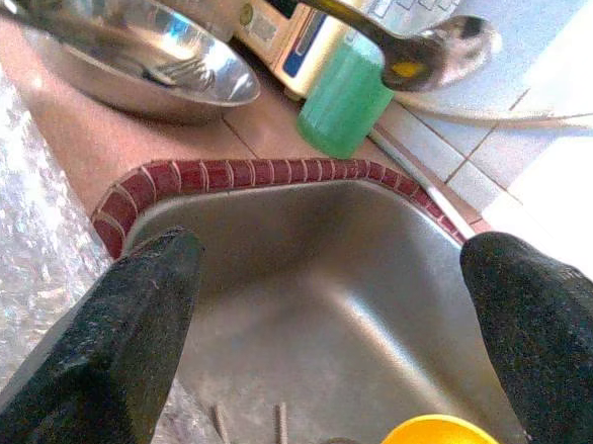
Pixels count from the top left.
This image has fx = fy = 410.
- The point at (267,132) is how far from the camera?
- 0.318 metres.
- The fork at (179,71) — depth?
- 0.305 metres.
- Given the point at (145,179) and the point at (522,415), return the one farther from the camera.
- The point at (145,179).
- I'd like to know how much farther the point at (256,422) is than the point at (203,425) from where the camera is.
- 0.202 metres.
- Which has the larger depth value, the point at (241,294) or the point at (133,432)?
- The point at (241,294).
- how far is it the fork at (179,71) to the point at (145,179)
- 0.138 metres.
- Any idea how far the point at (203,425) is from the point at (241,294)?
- 0.251 metres.
